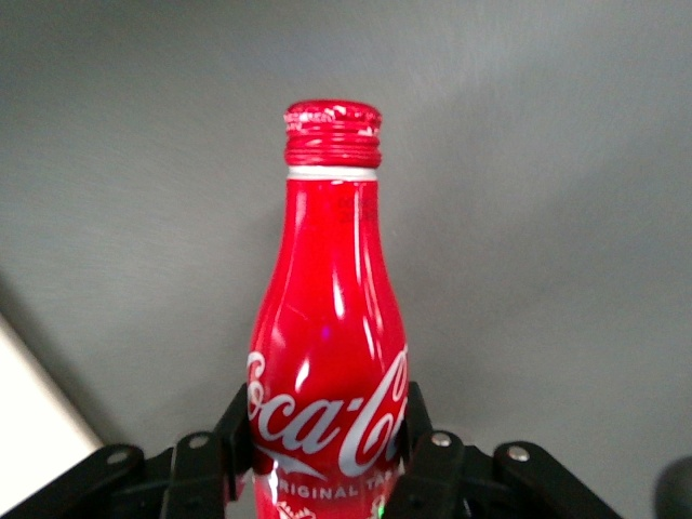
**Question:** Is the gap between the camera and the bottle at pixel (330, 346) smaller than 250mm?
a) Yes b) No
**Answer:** a)

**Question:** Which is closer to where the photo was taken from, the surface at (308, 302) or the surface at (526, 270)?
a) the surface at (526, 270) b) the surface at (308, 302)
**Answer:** b)

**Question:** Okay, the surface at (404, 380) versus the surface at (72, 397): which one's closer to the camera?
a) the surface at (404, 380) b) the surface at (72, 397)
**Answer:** a)

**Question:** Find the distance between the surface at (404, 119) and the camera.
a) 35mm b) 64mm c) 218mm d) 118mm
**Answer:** c)

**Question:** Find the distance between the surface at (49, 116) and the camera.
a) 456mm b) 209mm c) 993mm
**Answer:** b)

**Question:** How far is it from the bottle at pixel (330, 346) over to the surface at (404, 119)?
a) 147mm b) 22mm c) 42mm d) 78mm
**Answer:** a)

